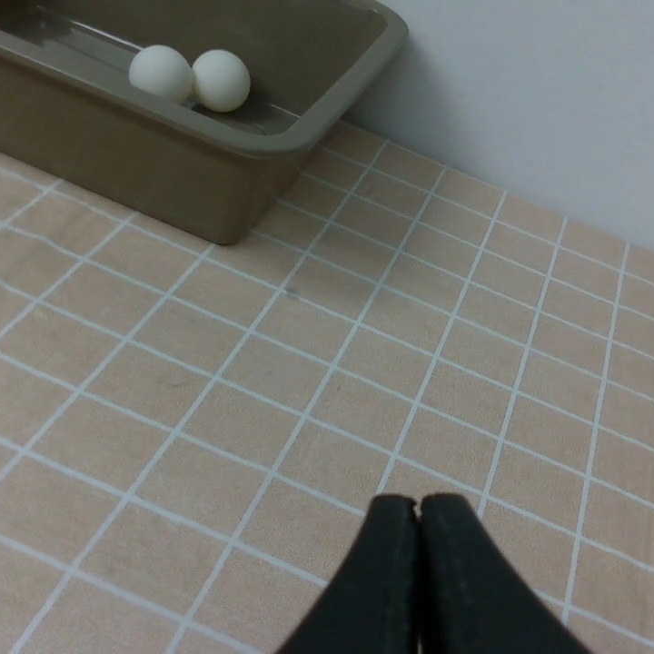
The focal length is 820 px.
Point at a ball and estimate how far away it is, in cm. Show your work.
Position in the image: (222, 71)
Edges: (218, 50), (225, 111)
Apparent size = sqrt((225 - 218)^2 + (111 - 50)^2) = 61 px
True size: about 4.0 cm
Depth = focal length * true size / apparent size = 820 * 4.0 / 61 = 53.8 cm
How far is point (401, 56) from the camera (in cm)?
58.9
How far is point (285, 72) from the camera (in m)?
0.59
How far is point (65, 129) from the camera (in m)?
0.44
